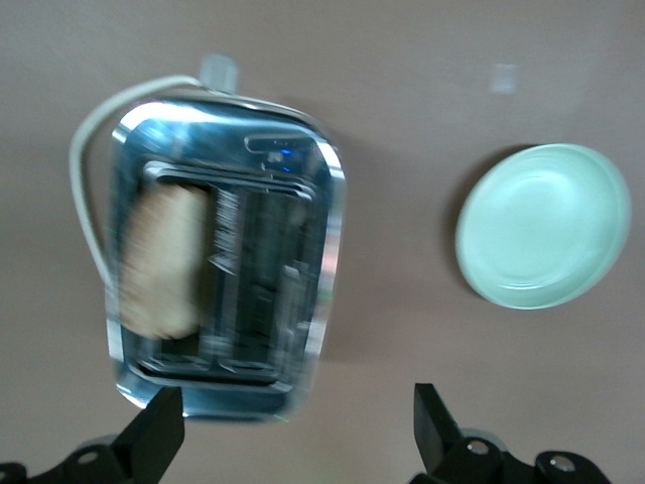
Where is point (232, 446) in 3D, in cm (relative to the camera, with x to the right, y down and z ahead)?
(-13.0, 27.7, 53.9)

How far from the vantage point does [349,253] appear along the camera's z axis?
0.467 m

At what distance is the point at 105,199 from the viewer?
42.6 centimetres

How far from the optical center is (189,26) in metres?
0.385

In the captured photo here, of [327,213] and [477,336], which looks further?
[477,336]

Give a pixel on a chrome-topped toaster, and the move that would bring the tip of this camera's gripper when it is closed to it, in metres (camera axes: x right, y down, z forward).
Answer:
(227, 262), offset (-0.059, -0.051, 0.110)

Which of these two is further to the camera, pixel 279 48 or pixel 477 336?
pixel 477 336

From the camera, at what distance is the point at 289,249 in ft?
0.910

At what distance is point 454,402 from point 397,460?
12.2cm

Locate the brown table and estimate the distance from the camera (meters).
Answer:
(403, 91), 0.418 meters

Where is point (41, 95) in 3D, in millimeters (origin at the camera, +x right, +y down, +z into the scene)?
(-288, -153, 392)

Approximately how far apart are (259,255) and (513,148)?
13.08 inches

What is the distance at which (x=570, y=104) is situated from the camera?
43.4 cm

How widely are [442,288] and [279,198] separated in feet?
0.980

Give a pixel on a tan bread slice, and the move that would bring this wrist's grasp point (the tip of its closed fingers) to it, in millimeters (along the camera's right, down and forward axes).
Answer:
(162,262), offset (-91, -52, 77)

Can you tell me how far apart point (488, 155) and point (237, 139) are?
31.5 cm

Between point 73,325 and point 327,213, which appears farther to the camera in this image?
point 73,325

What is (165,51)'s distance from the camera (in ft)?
1.277

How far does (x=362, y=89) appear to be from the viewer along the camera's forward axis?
1.359 feet

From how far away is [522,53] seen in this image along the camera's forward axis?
0.415m
